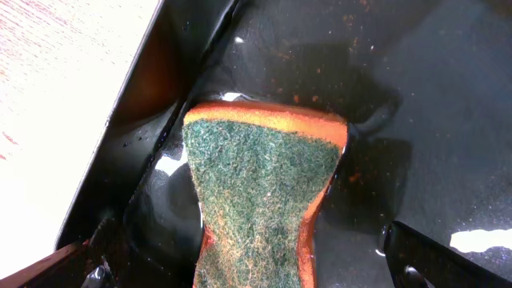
Q1. Locate a green-and-orange sponge with one point.
A1. (260, 192)

